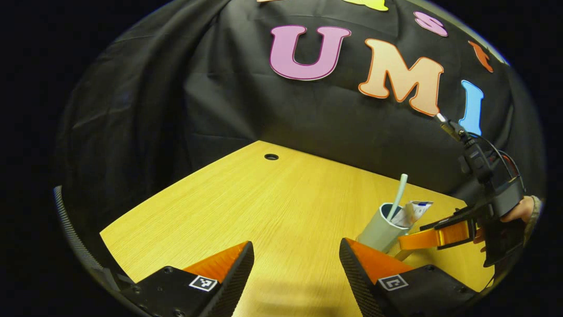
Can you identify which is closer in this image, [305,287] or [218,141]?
[305,287]

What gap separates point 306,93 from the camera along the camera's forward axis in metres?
0.595

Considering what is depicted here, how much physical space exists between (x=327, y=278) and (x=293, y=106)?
63.5 centimetres

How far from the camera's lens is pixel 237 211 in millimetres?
336

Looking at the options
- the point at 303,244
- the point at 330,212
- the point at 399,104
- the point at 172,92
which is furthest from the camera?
the point at 172,92

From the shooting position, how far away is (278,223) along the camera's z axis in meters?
0.313

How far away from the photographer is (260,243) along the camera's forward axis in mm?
263

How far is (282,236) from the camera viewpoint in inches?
11.09

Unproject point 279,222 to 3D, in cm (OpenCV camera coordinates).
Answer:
(-0.7, 14.8, 31.7)

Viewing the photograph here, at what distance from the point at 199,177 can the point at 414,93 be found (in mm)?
807

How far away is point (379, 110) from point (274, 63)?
451 mm

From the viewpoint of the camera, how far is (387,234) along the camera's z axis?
209 mm

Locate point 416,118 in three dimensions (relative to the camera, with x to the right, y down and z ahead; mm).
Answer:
(506, -192, 467)

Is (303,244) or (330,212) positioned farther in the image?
(330,212)

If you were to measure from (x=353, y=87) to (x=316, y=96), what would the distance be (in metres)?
0.147

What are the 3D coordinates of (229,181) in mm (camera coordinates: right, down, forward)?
(-145, 69, 445)

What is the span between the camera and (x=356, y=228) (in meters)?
0.305

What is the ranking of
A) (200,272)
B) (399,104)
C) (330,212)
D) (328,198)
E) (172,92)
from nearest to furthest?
(200,272) → (330,212) → (328,198) → (399,104) → (172,92)

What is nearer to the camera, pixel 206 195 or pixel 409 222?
pixel 409 222

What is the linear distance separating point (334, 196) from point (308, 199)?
7.8 centimetres

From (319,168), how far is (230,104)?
1.661ft

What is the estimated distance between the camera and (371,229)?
240 millimetres

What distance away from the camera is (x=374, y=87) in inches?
19.38
